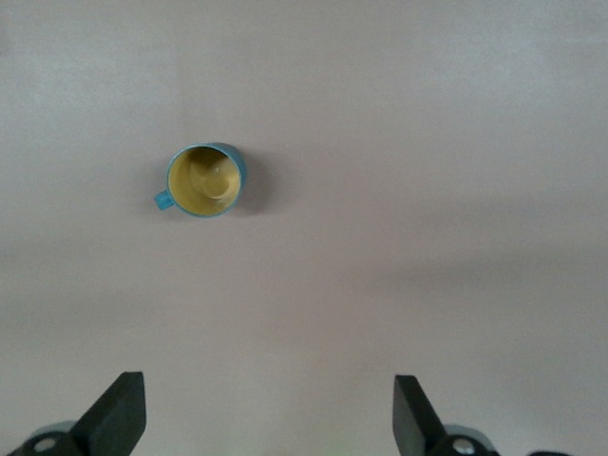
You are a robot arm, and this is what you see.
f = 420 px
Tell me the distance from the viewpoint to the spot at x=502, y=123. Use inches.
21.6
Depth to the spot at x=372, y=2, please. Use inches.
20.0
How far away does the spot at x=489, y=234 sit from the point where this was shot in inches?
23.1
What's the depth of the spot at x=210, y=175 in this frame in inches?
21.9
quick check: the spot at x=147, y=354 or the spot at x=408, y=51 closer to cam?
spot at x=408, y=51
How far do you reckon the spot at x=408, y=51 is from the spot at x=210, y=175 in inches?
11.6
Estimate how far from the lens the spot at x=12, y=317 is. Use inches.
23.6
